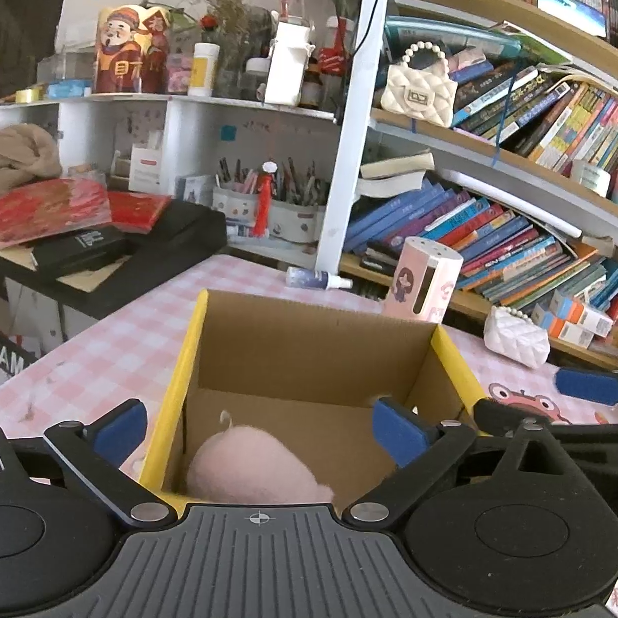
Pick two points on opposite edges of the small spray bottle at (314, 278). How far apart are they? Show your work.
Physical span ~ 11.9 cm
Edges: (285, 276), (352, 282)
Apparent span = sqrt((352 - 285)**2 + (282 - 276)**2) = 67 px
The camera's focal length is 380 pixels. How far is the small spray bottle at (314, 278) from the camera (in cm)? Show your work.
Distance = focal length * physical span / apparent span = 380 * 11.9 / 67 = 67.5 cm
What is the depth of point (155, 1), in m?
0.781
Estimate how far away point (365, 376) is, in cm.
37.4
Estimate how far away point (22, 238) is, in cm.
59.0
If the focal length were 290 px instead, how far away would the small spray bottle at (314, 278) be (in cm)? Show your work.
Distance = focal length * physical span / apparent span = 290 * 11.9 / 67 = 51.5 cm
